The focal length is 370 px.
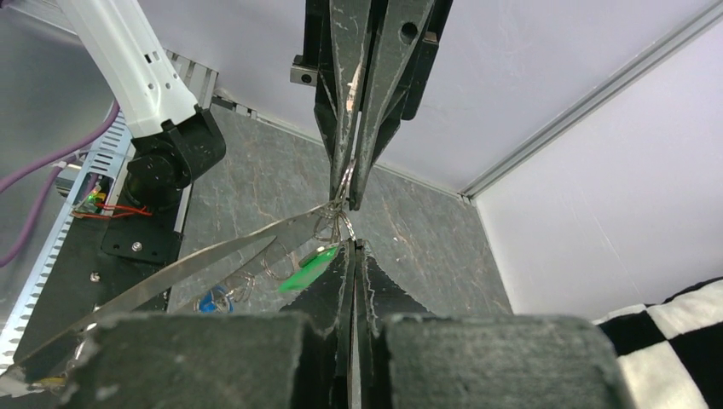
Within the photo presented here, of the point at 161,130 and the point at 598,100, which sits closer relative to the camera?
the point at 161,130

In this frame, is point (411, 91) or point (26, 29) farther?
point (26, 29)

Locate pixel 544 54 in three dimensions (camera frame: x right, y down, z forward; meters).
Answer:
(0.368, -0.301, 0.730)

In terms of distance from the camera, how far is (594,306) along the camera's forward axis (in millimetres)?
719

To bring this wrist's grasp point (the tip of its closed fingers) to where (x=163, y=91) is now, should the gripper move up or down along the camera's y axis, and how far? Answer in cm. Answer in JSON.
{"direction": "up", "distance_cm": 13.2}

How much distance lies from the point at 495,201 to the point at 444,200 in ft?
0.556

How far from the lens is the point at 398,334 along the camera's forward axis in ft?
0.108

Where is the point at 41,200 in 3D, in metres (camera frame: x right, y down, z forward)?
(-0.351, -0.006, 0.403)

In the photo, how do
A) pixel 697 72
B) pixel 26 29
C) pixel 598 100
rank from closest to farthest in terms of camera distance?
pixel 26 29, pixel 697 72, pixel 598 100

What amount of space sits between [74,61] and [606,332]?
871 mm

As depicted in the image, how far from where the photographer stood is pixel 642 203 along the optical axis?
70.2cm

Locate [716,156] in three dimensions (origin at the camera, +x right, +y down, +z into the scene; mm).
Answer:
(616, -85, 632)

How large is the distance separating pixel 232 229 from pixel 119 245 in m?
0.144

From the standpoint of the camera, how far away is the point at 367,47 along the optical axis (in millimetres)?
163

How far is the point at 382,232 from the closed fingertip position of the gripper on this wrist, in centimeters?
57.0

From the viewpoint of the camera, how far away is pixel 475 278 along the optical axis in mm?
812

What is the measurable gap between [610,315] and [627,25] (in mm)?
542

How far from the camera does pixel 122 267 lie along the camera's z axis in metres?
0.415

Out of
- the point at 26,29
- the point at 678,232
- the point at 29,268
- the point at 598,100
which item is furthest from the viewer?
the point at 598,100

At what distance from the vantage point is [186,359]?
0.031 meters

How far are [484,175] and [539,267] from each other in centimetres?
29.0

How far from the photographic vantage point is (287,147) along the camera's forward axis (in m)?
0.694

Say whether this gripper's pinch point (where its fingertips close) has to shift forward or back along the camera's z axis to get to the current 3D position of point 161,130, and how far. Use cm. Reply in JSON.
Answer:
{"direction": "forward", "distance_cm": 22.1}

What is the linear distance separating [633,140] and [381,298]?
0.875 meters

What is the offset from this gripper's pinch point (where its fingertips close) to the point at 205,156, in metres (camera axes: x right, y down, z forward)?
(-0.170, -0.072, 0.260)

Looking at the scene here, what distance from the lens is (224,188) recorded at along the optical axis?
562mm

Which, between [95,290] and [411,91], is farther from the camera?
[95,290]
